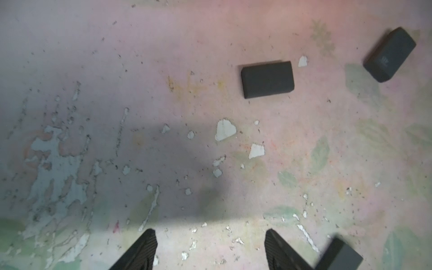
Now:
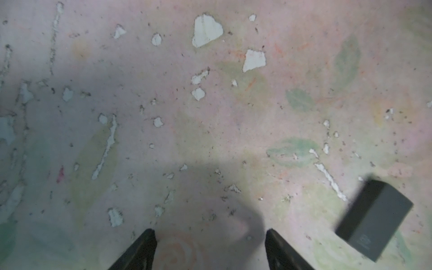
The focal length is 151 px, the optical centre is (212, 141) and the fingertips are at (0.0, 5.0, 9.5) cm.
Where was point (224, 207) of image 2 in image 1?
[231, 254]
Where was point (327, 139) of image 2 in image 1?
[305, 207]
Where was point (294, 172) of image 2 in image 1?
[281, 230]
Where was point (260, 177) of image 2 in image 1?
[257, 233]
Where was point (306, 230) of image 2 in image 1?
out of view
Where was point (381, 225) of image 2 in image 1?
out of view
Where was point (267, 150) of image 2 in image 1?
[263, 214]
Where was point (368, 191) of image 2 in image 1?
[333, 247]
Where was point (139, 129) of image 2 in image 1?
[174, 196]
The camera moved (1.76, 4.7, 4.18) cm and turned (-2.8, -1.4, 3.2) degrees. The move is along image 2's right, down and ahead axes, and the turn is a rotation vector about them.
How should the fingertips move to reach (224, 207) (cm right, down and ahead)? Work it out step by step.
Same point in image 1: (231, 254)
Lens distortion: small, but non-square pixels can throw off triangulation
Depth ≈ 9.7 cm
Right of the camera ≈ 0.8 cm
Down from the camera ≈ 3.9 cm
From the fingertips = (right, down, depth) - fingertips = (0.8, 3.9, 9.7) - (0.0, 5.0, 9.5) = (0.8, -1.1, 0.2) cm
Would closing now pinch that exact spot? maybe
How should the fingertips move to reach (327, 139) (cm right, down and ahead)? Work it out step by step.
Same point in image 1: (305, 207)
Lens distortion: small, but non-square pixels can throw off triangulation
Depth ≈ 10.0 cm
Right of the camera = (x - centre x) × depth / focal length = (327 - 212) × 10.0 / 151 = 7.6 cm
Down from the camera = (y - centre y) × depth / focal length = (139 - 141) × 10.0 / 151 = -0.1 cm
From the fingertips = (right, down, depth) - fingertips = (7.6, -0.1, 10.0) - (0.0, 5.0, 9.5) = (7.6, -5.1, 0.5) cm
Would closing now pinch that exact spot? no
